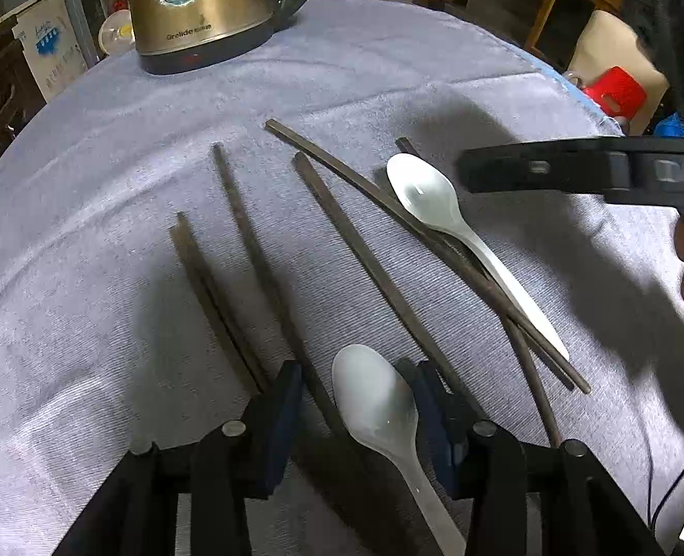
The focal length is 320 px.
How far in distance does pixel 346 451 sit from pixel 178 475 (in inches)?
2.53

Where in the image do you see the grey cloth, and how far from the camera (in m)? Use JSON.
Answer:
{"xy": [98, 255], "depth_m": 0.134}

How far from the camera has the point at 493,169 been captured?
12.2 centimetres

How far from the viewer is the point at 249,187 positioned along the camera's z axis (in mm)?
156

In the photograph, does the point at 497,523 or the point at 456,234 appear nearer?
the point at 497,523

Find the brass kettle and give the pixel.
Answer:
(201, 2)

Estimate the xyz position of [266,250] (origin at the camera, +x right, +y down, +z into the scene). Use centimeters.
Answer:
(-3.4, -1.2, 14.0)

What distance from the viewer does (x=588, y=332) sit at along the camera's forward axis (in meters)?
0.133

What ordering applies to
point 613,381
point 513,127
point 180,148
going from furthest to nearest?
1. point 513,127
2. point 180,148
3. point 613,381

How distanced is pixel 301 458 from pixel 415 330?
6.9 cm

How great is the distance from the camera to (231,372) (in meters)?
0.116

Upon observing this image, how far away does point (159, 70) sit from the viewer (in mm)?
214

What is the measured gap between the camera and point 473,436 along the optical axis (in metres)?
0.069

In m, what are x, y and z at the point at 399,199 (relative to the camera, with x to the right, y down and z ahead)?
(0.029, -0.040, 0.156)

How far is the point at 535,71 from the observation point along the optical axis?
0.908 ft

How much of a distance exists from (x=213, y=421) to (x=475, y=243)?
14.3 centimetres

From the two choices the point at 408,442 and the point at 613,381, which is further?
the point at 613,381

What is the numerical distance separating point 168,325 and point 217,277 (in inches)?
1.22

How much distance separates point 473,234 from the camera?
14.9 cm
